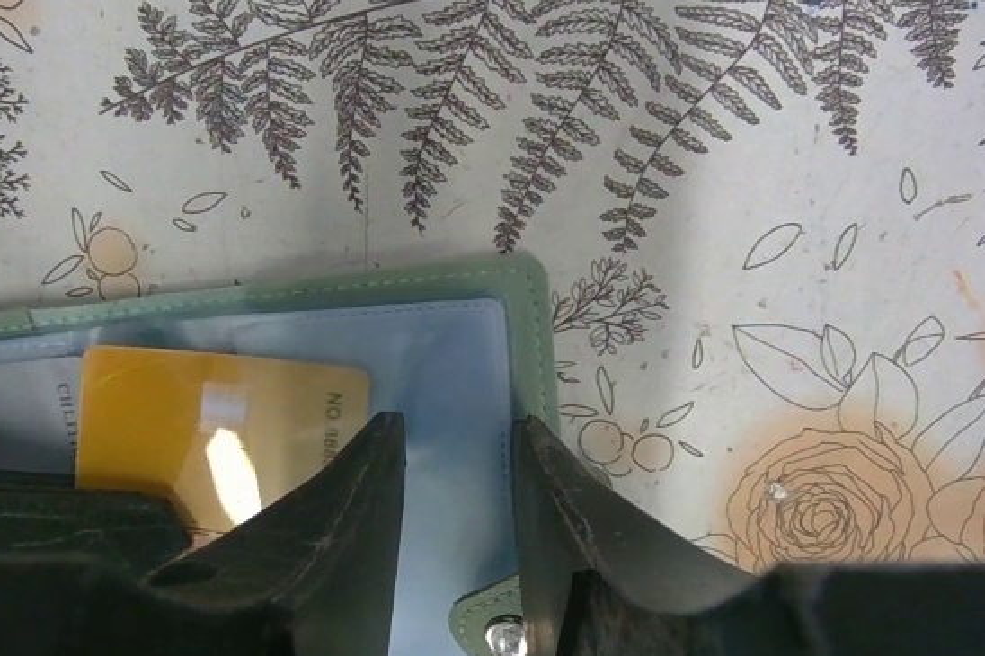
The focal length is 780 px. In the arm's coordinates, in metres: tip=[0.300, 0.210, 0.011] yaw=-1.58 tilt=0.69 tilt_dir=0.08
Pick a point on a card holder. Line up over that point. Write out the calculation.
Card holder: at (439, 326)
Where the gripper would land: (459, 425)
Error right in the picture ~ -0.004 m
Error up in the picture ~ 0.020 m
Picture right, in the arm's axes = (cos(yaw), sin(yaw)) = (cos(-1.58), sin(-1.58)) = (-0.009, -1.000)
Picture up, in the arm's axes = (-sin(yaw), cos(yaw)) = (1.000, -0.009)
Move = error right * picture right + error up * picture up = -0.004 * (-0.009, -1.000) + 0.020 * (1.000, -0.009) = (0.020, 0.004) m
Goal = tip + move = (0.300, 0.210) + (0.020, 0.004) = (0.320, 0.214) m
Distance to move = sqrt(0.020**2 + 0.004**2) = 0.02040 m
Lined up to begin with (within 0.02 m)? 0.02040 >= 0.02, so no
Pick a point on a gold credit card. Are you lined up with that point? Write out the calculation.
Gold credit card: at (212, 430)
Where the gripper would land: (459, 425)
Error right in the picture ~ -0.048 m
Error up in the picture ~ 0.001 m
Picture right, in the arm's axes = (cos(yaw), sin(yaw)) = (cos(-1.58), sin(-1.58)) = (-0.009, -1.000)
Picture up, in the arm's axes = (-sin(yaw), cos(yaw)) = (1.000, -0.009)
Move = error right * picture right + error up * picture up = -0.048 * (-0.009, -1.000) + 0.001 * (1.000, -0.009) = (0.001, 0.048) m
Goal = tip + move = (0.300, 0.210) + (0.001, 0.048) = (0.301, 0.258) m
Distance to move = sqrt(0.001**2 + 0.048**2) = 0.048 m
Lined up (within 0.02 m)? 0.048 >= 0.02, so no
